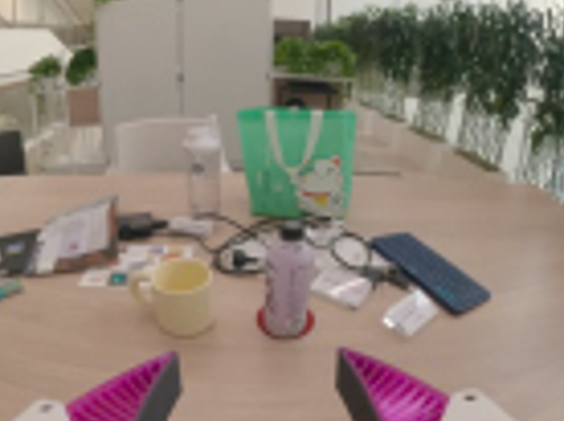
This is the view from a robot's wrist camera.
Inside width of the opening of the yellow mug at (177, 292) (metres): 0.09
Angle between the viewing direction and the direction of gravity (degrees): 66
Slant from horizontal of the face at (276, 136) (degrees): 88
